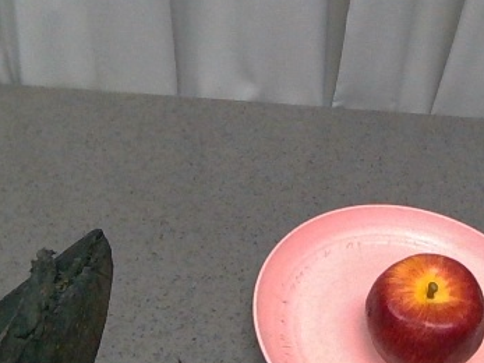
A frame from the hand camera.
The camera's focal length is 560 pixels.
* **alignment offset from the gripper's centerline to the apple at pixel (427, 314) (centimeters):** right 8.0 / down 20.3
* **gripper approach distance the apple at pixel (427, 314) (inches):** 6.8
